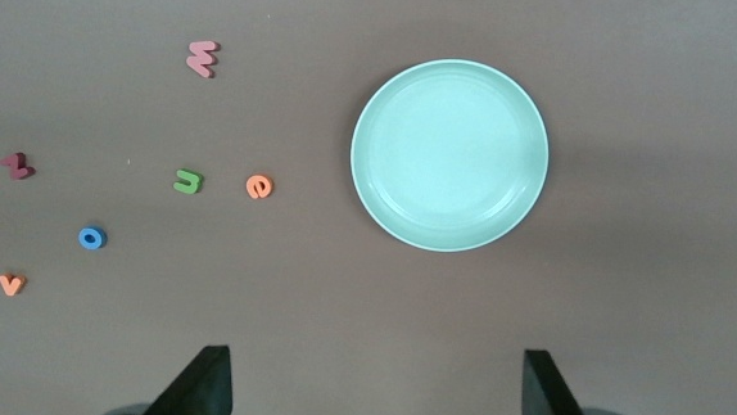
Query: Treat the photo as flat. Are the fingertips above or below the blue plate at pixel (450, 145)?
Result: below
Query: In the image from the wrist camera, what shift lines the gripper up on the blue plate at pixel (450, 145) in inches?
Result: 2.0 inches right, 2.1 inches up
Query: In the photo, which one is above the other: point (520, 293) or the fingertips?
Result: point (520, 293)
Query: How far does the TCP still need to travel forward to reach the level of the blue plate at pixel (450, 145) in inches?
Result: 14.2 inches
